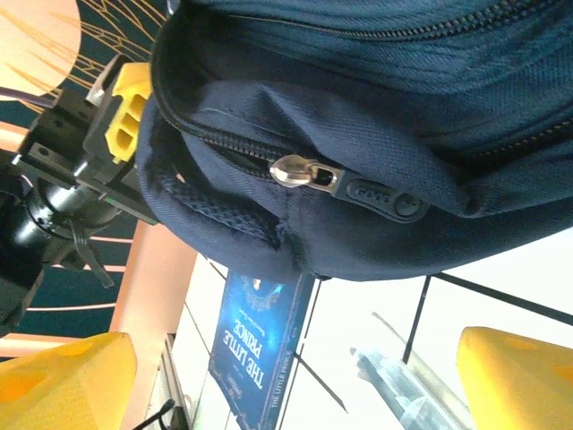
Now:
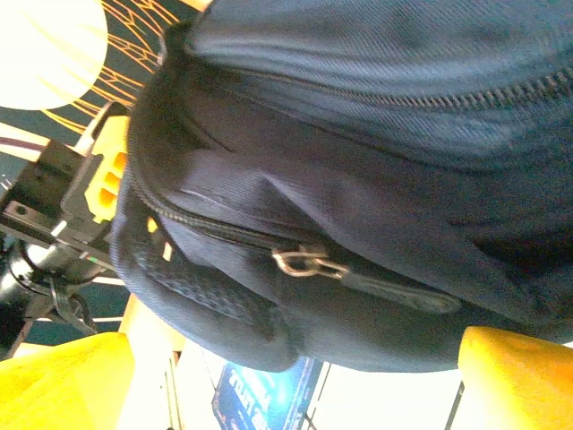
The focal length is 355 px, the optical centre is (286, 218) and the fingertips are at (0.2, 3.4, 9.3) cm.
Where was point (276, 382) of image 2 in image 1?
[265, 330]
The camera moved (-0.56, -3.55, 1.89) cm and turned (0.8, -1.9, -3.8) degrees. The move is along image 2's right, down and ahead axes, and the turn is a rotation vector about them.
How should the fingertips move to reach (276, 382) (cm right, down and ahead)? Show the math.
Same point in image 1: (265, 330)
Lens distortion: small
Corrected for the turn = (265, 330) rotated by (-0.8, 1.9, 3.8) degrees = (269, 334)
Disparity in y = 334 - 382 = -48 px
Pixels from centre = 334 - 218 = 116 px
Depth = (focal length * move down - pixels from centre * move ahead) / disparity = (355 * (-3.55) - 116 * 1.89) / (-48) = (-1260.25 - 219.24) / (-48) = -1479.49 / (-48) = 30.8 cm
Right of the camera = (x - centre x) * depth / focal length = (276 - 286) * 30.8 / 355 = -0.9 cm
Down from the camera = (y - centre y) * depth / focal length = (382 - 218) * 30.8 / 355 = 14.2 cm
Offset = (right, down, depth) - fingertips = (-0.9, 14.2, 30.8) - (0.2, 3.4, 9.3) = (-1.1, 10.8, 21.5) cm
Between the fingers? no
